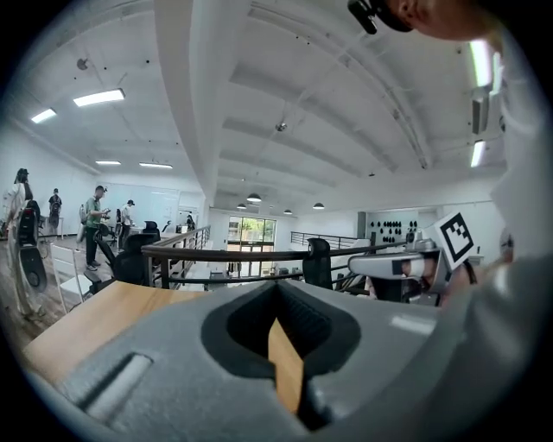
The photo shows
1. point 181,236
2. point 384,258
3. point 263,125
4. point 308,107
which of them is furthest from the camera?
point 263,125

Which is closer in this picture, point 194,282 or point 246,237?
point 194,282

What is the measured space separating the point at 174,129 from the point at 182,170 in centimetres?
190.7

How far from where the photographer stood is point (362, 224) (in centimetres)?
567.6

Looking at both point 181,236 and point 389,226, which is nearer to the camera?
point 181,236

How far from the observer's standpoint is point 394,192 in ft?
13.142

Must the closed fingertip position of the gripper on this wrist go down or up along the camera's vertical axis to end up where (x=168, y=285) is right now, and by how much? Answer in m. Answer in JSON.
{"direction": "down", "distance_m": 0.440}

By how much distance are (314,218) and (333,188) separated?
1.845m

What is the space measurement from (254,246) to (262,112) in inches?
243.35

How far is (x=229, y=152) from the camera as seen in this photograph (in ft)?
12.876

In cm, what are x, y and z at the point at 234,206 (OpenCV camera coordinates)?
(-233.1, -66.1, 714.7)

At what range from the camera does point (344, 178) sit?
17.463 feet

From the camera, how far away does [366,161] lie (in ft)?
12.559

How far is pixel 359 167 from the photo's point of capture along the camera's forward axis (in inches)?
174.45

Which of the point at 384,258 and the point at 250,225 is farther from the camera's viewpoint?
the point at 250,225

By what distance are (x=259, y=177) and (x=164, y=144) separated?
3.859 meters

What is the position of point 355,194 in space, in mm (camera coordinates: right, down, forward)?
(3576, -1071, 5283)

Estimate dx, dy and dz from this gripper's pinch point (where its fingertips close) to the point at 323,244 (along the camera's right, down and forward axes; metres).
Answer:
(0.429, 0.189, 1.034)

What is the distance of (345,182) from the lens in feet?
18.588

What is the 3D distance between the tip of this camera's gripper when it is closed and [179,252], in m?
0.977

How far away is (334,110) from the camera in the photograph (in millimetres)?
2080

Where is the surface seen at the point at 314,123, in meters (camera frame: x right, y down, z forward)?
(0.896, -2.249, 2.600)

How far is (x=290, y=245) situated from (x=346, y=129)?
5.904 m

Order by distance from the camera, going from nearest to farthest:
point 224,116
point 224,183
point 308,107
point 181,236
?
1. point 181,236
2. point 308,107
3. point 224,116
4. point 224,183

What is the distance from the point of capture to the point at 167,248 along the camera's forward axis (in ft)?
2.477

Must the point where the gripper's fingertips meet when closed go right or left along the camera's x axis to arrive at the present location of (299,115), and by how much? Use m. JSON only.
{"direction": "right", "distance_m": 0.507}

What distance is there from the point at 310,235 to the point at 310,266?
5911mm
